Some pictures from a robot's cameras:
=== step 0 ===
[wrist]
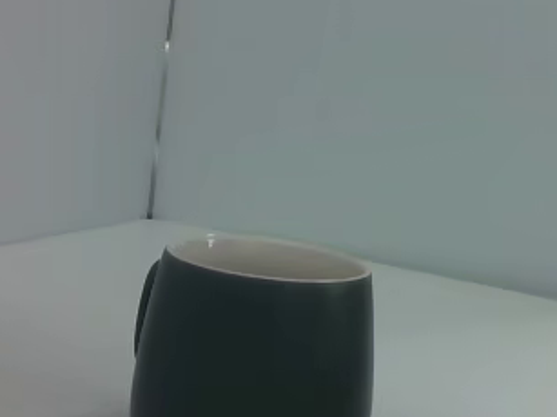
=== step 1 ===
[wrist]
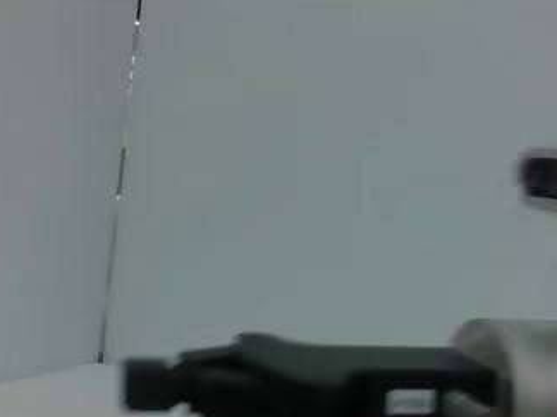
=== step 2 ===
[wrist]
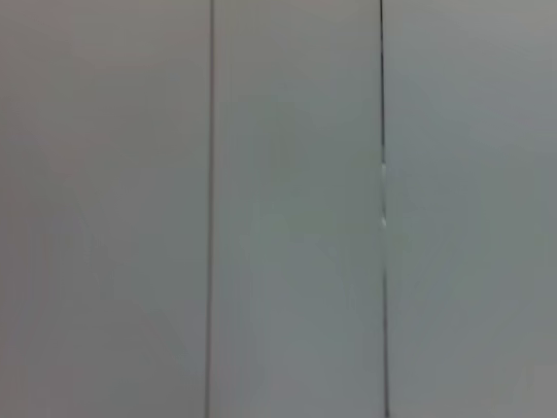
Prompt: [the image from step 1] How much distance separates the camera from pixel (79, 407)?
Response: ~78 cm

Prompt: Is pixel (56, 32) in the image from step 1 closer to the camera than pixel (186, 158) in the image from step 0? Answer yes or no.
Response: Yes

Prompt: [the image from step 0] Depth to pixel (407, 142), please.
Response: ~93 cm

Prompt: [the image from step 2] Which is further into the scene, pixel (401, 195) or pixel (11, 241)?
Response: Pixel (401, 195)

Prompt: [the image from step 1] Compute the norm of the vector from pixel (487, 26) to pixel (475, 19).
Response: ~1 cm

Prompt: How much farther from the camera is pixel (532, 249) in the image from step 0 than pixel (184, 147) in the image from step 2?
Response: 23 cm

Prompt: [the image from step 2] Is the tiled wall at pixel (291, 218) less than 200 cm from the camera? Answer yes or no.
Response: Yes

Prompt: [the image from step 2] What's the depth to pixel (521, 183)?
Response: ~95 cm

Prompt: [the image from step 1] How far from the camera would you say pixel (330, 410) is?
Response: ~38 cm

